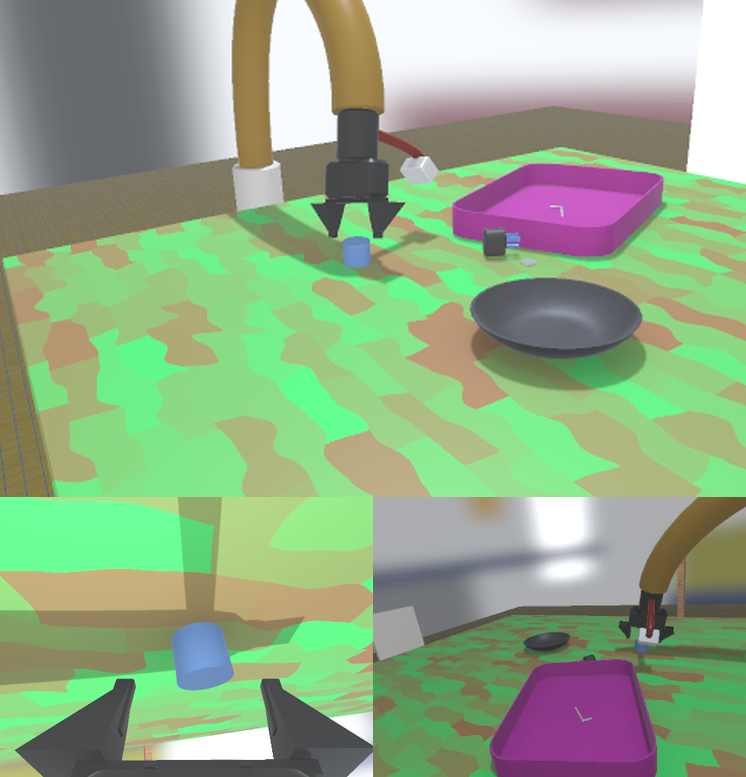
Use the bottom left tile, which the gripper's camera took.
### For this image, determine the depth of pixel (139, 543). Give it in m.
0.086 m

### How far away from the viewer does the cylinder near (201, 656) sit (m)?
0.124 m

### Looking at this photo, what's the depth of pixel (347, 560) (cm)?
10.8 cm

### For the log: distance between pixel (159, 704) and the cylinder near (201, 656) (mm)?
148 mm

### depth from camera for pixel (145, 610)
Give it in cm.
12.0 cm

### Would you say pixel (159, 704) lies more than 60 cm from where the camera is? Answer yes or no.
no

